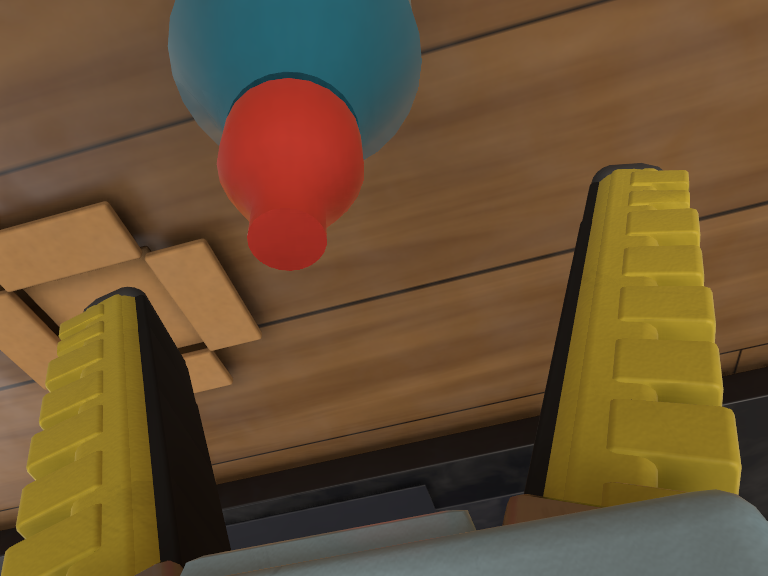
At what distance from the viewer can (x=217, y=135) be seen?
13.0cm

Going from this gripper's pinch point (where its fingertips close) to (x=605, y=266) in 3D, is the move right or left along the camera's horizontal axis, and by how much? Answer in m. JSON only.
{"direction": "right", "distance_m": 0.040}

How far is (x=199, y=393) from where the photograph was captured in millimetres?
400

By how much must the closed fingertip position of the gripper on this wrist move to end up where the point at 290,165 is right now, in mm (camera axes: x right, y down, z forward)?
(-11, -17, -52)

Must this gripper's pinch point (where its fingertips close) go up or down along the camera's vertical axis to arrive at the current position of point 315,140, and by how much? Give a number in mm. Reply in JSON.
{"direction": "up", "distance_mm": 22}

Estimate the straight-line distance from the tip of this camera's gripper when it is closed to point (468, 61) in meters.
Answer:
0.159

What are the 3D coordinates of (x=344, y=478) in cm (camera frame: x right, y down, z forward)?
(-3.1, 15.1, 44.8)

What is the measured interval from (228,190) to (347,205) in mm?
21

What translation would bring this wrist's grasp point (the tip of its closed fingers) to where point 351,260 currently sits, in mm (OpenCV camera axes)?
(-16, -14, 189)

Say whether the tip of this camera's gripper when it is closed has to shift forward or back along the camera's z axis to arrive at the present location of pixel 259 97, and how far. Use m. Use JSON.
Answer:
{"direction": "back", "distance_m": 0.045}

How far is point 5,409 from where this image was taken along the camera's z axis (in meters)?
0.394

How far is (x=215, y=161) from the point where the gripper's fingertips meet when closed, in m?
0.171

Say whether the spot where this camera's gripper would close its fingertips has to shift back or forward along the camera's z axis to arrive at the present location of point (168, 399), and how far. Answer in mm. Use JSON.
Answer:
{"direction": "back", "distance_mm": 33}

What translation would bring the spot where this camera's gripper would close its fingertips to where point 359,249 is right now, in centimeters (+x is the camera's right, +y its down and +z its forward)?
(-1.1, -2.0, 18.4)

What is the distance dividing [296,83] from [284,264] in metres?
0.033

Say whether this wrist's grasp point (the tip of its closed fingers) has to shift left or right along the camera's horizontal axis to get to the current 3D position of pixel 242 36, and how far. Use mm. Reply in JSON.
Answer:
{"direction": "left", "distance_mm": 24}

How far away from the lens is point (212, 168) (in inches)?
11.10

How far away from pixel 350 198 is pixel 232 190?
20mm

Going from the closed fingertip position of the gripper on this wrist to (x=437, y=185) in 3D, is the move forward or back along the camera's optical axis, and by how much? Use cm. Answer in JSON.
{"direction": "forward", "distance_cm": 16.0}

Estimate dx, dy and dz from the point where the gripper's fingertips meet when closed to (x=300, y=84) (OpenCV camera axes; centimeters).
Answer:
(-1.1, -3.3, -4.2)
